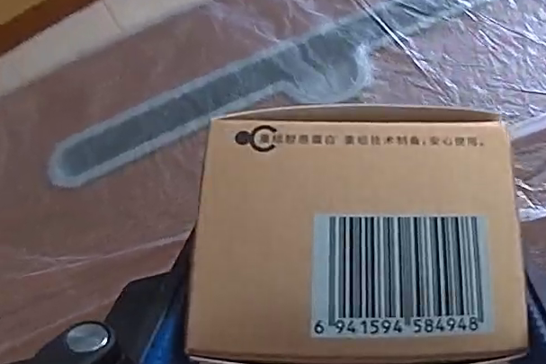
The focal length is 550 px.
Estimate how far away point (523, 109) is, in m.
0.243
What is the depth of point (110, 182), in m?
0.226
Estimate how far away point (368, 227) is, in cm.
8.9
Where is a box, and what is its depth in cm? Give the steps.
Position in the image: (358, 237)
Endpoints: (194, 238), (519, 238)
Size in the image = 519 - 194 = 325 px
Actual size: about 5.5 cm
Distance from the camera = focal length * actual size / size in the image = 550 * 5.5 / 325 = 9.3 cm
